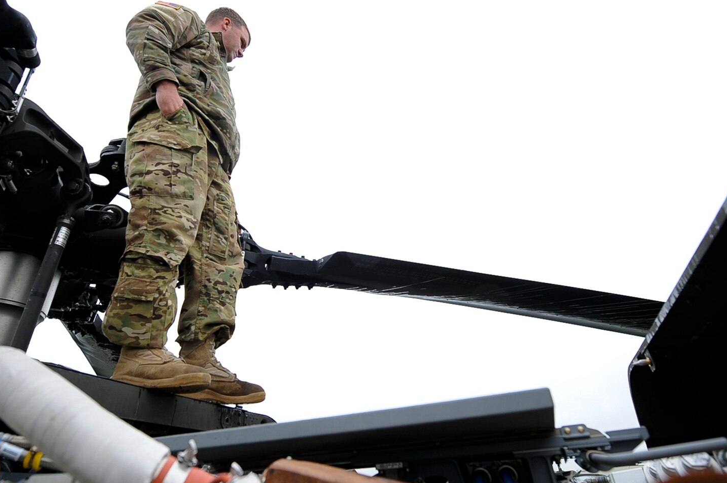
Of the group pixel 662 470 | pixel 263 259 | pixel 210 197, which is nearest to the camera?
pixel 662 470

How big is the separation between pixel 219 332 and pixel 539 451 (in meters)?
2.01

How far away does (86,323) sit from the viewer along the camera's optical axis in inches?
182

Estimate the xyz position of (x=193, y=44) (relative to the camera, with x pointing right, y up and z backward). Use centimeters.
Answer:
(-99, 114, -295)

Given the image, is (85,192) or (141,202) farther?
(85,192)

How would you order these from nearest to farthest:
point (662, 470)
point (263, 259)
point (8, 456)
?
point (8, 456) → point (662, 470) → point (263, 259)

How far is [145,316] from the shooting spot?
2.19 metres

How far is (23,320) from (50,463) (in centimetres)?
129

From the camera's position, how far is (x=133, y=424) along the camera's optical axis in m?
1.97

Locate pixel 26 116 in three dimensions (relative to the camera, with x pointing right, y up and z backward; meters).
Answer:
(-1.72, 0.64, -2.60)

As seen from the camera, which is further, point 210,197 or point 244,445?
point 210,197

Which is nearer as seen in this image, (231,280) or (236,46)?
(231,280)

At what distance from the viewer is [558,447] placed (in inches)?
45.2

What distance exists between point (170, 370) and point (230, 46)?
7.54ft

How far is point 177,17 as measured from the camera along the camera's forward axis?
2.77m

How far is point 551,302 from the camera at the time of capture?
3450 millimetres

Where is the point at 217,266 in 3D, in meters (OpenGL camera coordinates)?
(-0.82, -0.14, -2.85)

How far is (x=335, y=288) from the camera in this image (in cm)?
401

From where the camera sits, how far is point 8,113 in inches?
95.9

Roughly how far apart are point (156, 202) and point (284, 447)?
1538 mm

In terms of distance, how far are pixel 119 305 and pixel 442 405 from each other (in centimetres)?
165

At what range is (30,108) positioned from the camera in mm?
2602

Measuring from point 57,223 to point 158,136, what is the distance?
2.38ft
